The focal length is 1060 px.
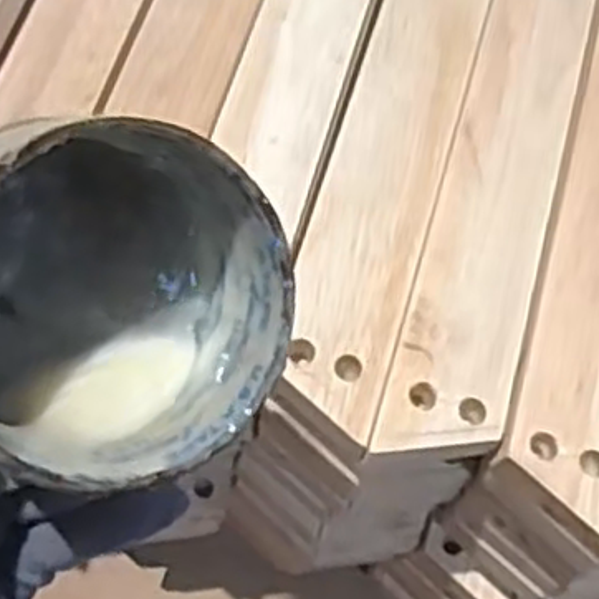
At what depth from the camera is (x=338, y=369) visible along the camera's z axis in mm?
380

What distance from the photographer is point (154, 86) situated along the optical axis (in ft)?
1.373

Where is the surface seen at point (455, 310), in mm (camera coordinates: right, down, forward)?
(57, 3, 392)

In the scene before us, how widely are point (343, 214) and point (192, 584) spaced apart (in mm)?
298

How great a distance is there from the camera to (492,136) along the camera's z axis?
425mm

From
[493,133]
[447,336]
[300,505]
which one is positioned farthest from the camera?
[300,505]

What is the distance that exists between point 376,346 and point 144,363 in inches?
5.09

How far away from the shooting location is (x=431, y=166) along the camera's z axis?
1.368 feet

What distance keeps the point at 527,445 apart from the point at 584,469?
0.021 meters

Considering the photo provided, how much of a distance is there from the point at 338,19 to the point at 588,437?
19.8cm

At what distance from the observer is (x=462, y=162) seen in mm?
419

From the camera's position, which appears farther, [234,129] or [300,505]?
[300,505]

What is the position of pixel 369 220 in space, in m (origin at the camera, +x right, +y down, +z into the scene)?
(0.027, -0.031, 0.405)

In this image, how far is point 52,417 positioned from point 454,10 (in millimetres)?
277

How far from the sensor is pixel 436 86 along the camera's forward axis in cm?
43.4

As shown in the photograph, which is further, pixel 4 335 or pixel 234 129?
pixel 234 129

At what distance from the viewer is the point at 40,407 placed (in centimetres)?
26.2

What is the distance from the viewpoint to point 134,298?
0.898ft

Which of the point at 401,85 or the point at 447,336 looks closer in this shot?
the point at 447,336

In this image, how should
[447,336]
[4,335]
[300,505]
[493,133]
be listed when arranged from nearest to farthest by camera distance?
[4,335]
[447,336]
[493,133]
[300,505]

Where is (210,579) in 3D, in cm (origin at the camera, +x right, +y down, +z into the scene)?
(-5.1, 16.0, 61.9)

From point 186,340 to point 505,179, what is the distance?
0.188 meters

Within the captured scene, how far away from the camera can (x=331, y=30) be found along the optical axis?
44.0 centimetres
